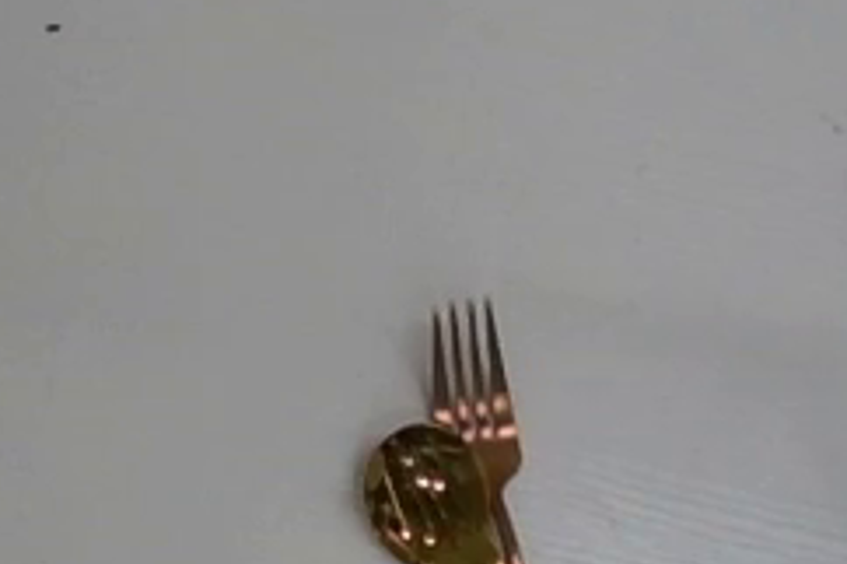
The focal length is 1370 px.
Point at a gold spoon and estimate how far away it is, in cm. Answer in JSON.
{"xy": [432, 506], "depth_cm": 42.8}
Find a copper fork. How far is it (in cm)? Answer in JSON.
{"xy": [470, 401], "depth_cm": 44.7}
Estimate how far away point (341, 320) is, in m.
0.453
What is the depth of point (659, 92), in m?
0.480
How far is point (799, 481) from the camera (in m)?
0.455
